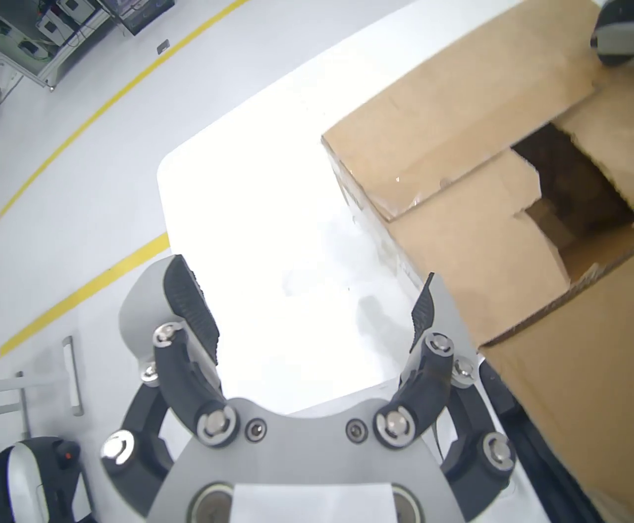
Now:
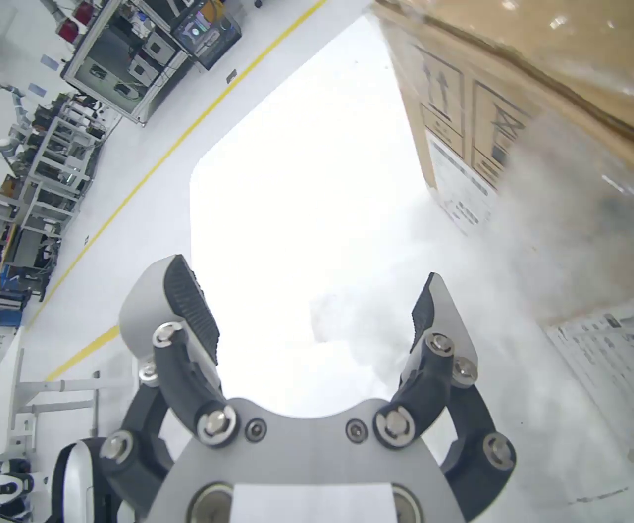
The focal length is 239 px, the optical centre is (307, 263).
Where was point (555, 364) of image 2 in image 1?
[404, 293]
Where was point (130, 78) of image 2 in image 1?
[38, 36]
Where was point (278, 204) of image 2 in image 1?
[248, 203]
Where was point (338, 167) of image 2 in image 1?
[293, 181]
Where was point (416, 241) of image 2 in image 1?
[341, 233]
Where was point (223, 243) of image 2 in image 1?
[202, 231]
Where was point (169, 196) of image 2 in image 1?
[91, 173]
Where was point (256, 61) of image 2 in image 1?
[192, 34]
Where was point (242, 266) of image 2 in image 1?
[222, 249]
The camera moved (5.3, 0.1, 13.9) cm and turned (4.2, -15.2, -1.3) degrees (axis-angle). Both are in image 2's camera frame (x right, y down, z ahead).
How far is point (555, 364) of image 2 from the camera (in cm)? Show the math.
In image 1: (404, 293)
Lens distortion: too large to triangulate
Estimated depth ≈ 14.6 cm
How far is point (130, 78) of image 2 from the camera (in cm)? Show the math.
In image 1: (38, 36)
Lens distortion: too large to triangulate
Estimated depth ≈ 251.0 cm
